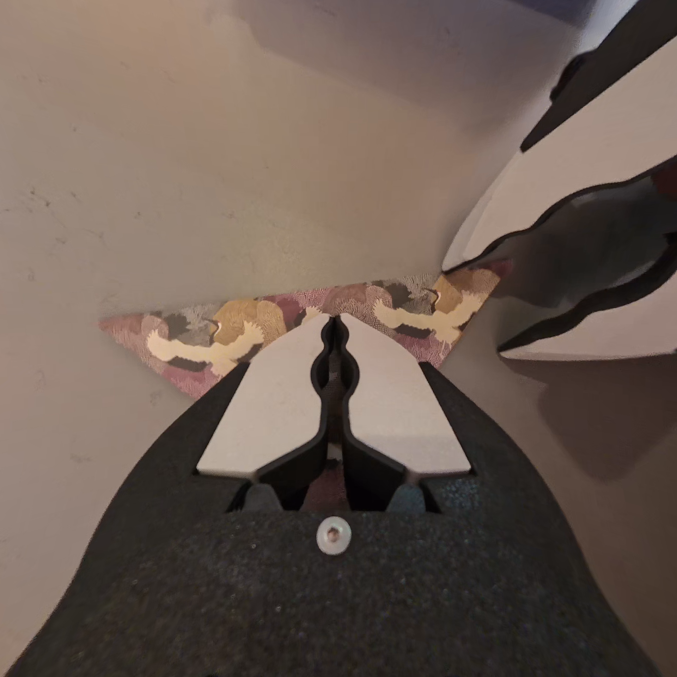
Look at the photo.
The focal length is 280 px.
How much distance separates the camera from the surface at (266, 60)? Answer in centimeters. 16
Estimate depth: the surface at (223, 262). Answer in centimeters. 15
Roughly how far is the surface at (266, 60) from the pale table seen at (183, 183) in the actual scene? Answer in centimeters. 9
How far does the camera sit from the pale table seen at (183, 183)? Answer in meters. 0.15
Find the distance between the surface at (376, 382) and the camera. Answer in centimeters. 9
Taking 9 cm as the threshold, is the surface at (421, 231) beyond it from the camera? yes
